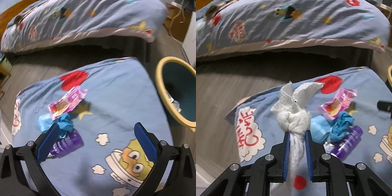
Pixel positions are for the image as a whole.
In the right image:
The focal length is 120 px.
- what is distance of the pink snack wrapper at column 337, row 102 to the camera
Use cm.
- Around 28.3cm.
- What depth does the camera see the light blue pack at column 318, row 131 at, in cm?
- Approximately 23.9cm.
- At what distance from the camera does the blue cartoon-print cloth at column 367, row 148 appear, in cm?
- Roughly 22.8cm from the viewpoint.
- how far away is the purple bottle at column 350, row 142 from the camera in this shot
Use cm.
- The depth is 21.8cm.
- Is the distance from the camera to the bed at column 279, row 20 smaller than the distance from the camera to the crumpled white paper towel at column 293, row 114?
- no
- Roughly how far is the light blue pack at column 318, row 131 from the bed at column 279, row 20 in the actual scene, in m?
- approx 0.550m
